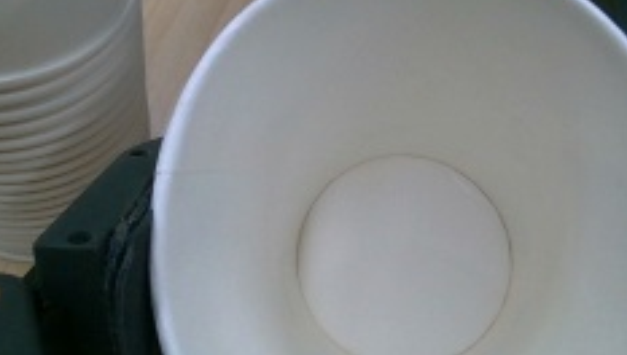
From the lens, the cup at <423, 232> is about 11.8 centimetres away.
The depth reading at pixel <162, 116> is 24.7 centimetres.
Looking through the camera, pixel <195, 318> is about 7.9 centimetres away.
